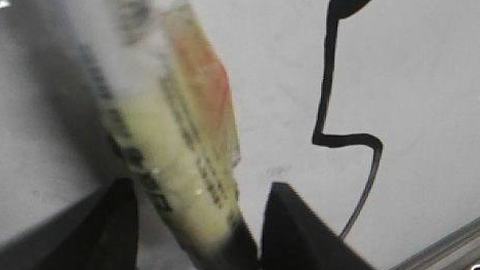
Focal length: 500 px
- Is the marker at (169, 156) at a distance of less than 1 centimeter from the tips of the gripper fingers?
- No
